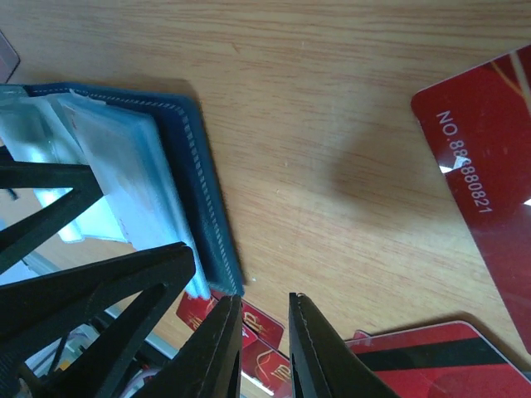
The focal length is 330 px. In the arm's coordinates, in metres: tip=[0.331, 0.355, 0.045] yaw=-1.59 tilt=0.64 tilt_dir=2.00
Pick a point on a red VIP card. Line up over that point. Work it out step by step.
Red VIP card: at (473, 115)
Going straight down, the gripper lands at: (316, 242)
Offset right in the image: about 0.030 m
Offset up in the image: about 0.058 m
Image right, in the arm's axes = (cos(yaw), sin(yaw)) = (cos(-1.59), sin(-1.59)) = (-0.019, -1.000)
Image up, in the arm's axes = (-sin(yaw), cos(yaw)) = (1.000, -0.019)
Move = offset right * image right + offset up * image up = 0.030 * (-0.019, -1.000) + 0.058 * (1.000, -0.019) = (0.057, -0.031) m
Target = tip + move = (0.331, 0.355) + (0.057, -0.031) = (0.388, 0.324) m
Distance to move = sqrt(0.057^2 + (-0.031)^2) = 0.065 m
Lined up before the move (within 0.02 m)? 0.065 >= 0.02, so no
